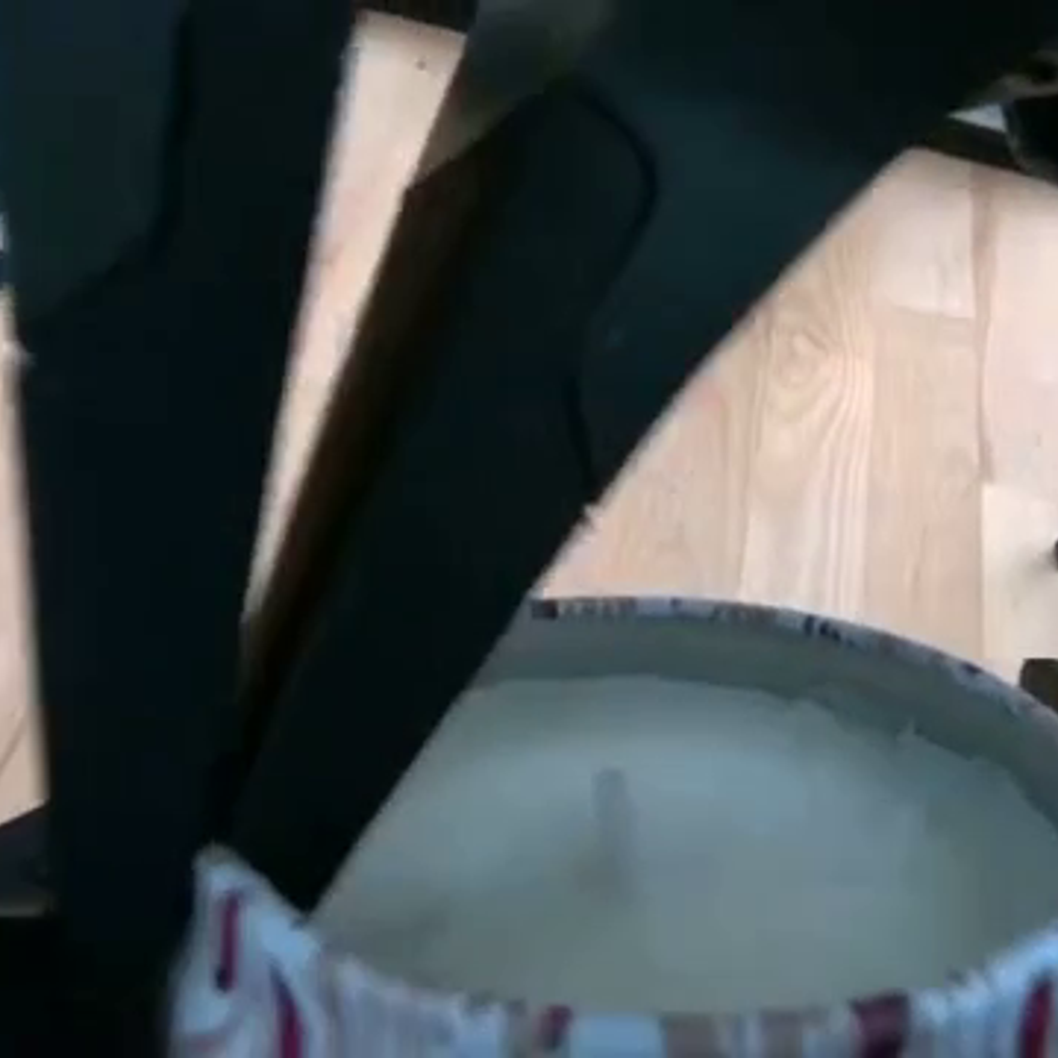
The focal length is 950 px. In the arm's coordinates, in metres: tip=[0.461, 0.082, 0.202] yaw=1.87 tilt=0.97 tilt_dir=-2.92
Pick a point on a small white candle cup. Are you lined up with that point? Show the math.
Small white candle cup: at (953, 703)
Spot straight below the gripper: (686, 695)
Offset right in the image ≈ 0.017 m
Offset up in the image ≈ -0.013 m
Image right, in the arm's axes = (cos(yaw), sin(yaw)) = (cos(1.87), sin(1.87)) = (-0.295, 0.956)
Image up, in the arm's axes = (-sin(yaw), cos(yaw)) = (-0.956, -0.295)
Move = offset right * image right + offset up * image up = 0.017 * (-0.295, 0.956) + (-0.013) * (-0.956, -0.295) = (0.007, 0.020) m
Goal = tip + move = (0.461, 0.082) + (0.007, 0.020) = (0.468, 0.102) m
Length of the move = sqrt(0.007^2 + 0.020^2) = 0.021 m
Lined up (within 0.02 m)? 0.021 >= 0.02, so no
